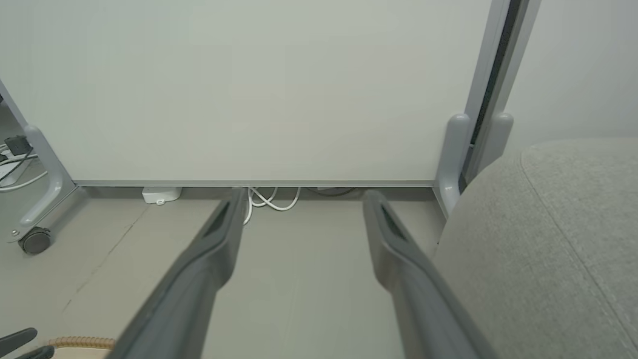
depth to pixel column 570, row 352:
17.3 centimeters
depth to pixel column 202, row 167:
69.4 centimeters
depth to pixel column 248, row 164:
68.2 centimeters
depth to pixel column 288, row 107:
59.1 centimeters
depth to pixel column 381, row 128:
60.8 centimeters
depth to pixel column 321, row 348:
47.3 centimeters
